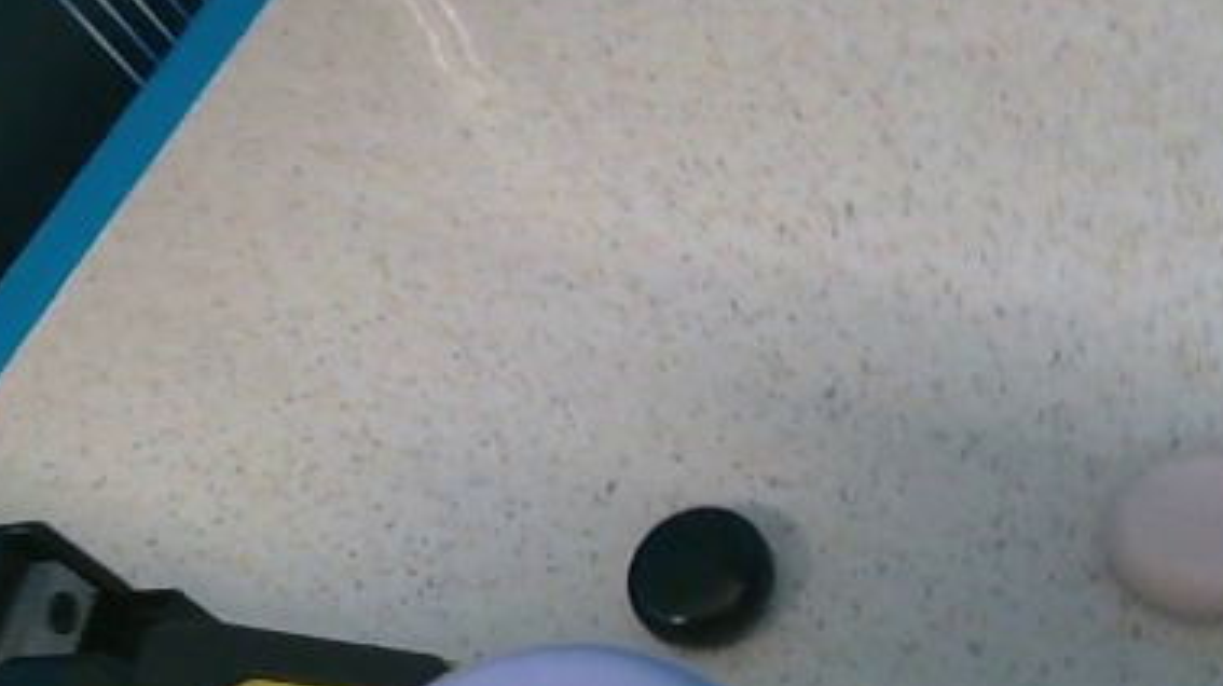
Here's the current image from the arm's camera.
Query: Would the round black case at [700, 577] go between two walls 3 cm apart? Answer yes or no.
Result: No
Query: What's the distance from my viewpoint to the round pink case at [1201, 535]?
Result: Approx. 34.8 cm
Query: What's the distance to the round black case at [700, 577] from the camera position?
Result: Approx. 40.9 cm
